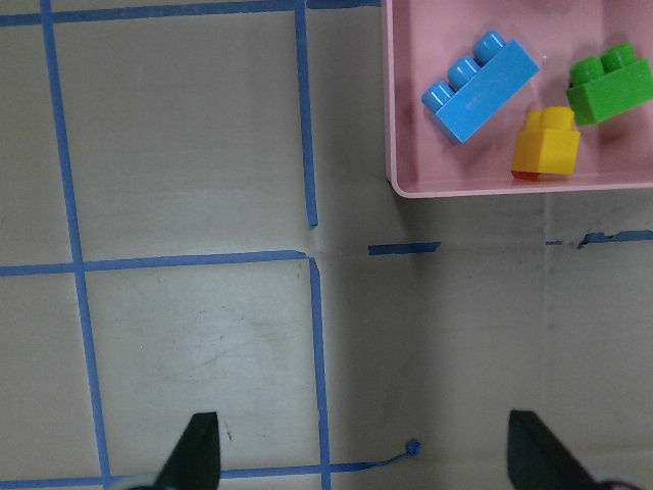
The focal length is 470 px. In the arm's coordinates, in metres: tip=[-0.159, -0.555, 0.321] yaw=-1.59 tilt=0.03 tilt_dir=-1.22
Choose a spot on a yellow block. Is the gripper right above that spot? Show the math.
Yellow block: pixel (547, 142)
Where the gripper would land: (336, 270)
Offset right in the image: about 0.182 m
Offset up in the image: about 0.117 m
Image right, in the arm's axes = (cos(yaw), sin(yaw)) = (cos(-1.59), sin(-1.59)) = (-0.019, -1.000)
Image up, in the arm's axes = (-sin(yaw), cos(yaw)) = (1.000, -0.019)
Move = offset right * image right + offset up * image up = 0.182 * (-0.019, -1.000) + 0.117 * (1.000, -0.019) = (0.114, -0.184) m
Target = tip + move = (-0.159, -0.555) + (0.114, -0.184) = (-0.045, -0.739) m
Distance to move = sqrt(0.114^2 + (-0.184)^2) = 0.216 m
Lined up (within 0.02 m)? 0.216 >= 0.02, so no
